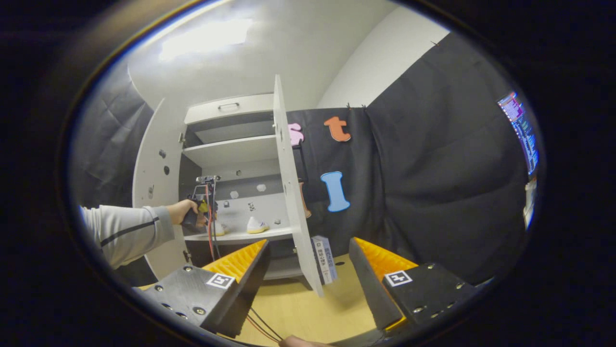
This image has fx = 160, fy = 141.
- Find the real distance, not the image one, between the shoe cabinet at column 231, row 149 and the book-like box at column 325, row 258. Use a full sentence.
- The Euclidean distance from the shoe cabinet at column 231, row 149 to the book-like box at column 325, row 258 measures 28.5 inches.
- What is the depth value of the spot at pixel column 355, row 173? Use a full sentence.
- Measured from the camera, the spot at pixel column 355, row 173 is 43.7 inches away.
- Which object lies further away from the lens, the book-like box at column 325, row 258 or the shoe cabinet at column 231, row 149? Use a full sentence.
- Given the book-like box at column 325, row 258 and the shoe cabinet at column 231, row 149, the farther one from the lens is the shoe cabinet.
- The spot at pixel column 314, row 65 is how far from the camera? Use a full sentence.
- The estimated depth of the spot at pixel column 314, row 65 from the camera is 61.6 inches.
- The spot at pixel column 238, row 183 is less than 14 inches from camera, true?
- no
